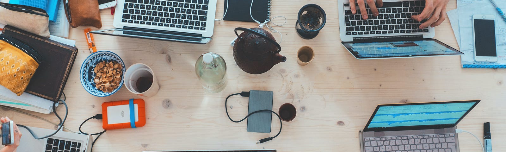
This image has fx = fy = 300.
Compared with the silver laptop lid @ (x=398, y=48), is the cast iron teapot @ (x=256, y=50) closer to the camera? Yes.
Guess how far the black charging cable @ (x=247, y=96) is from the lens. 91.6 cm.
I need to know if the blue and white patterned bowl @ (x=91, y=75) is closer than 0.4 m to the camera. No.
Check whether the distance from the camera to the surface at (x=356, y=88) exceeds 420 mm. Yes.
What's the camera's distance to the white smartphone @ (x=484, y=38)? 95.2 cm.
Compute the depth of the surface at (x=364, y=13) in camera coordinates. 89.5 cm.
